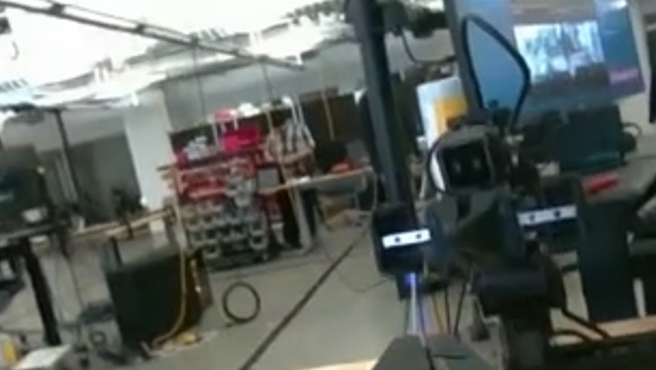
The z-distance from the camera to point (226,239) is 5.40 m.
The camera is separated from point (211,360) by 3.83 m.
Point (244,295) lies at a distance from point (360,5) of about 4.02 m.
